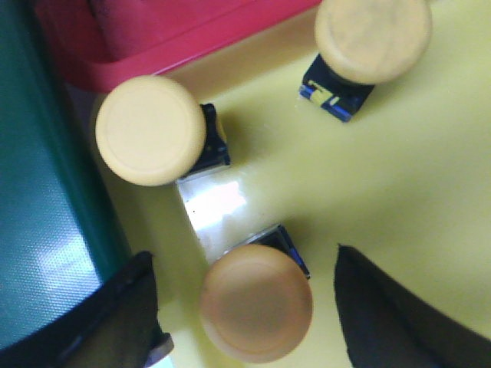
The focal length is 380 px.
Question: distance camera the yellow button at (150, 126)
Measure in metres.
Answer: 0.130

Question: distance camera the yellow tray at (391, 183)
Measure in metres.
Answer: 0.198

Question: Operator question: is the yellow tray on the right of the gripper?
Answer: Yes

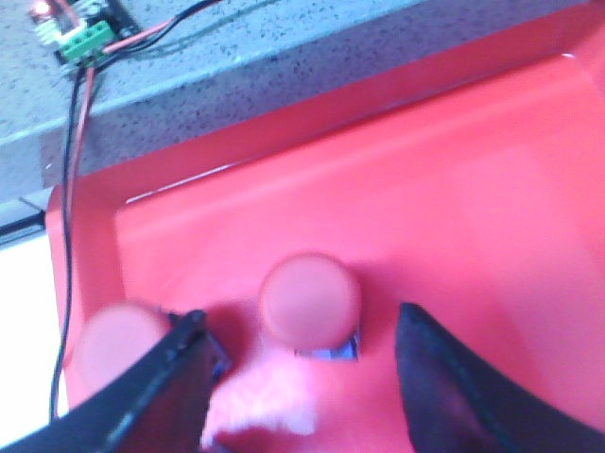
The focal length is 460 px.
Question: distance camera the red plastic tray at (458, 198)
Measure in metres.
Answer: 0.251

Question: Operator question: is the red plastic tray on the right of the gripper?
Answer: Yes

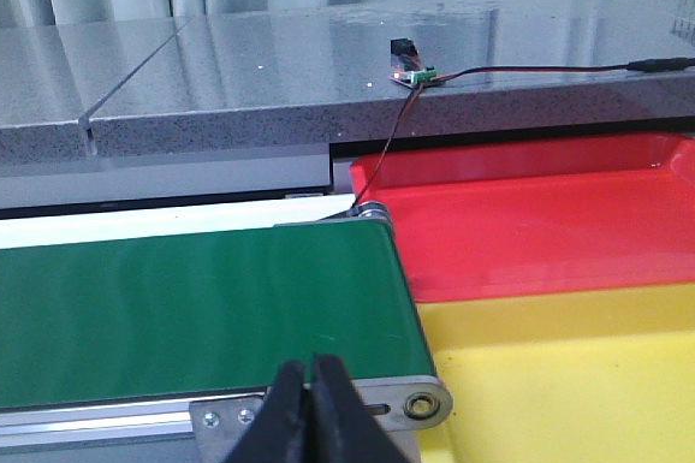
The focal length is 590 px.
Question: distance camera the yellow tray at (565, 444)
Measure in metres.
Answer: 0.304

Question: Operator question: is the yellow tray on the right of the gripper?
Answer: Yes

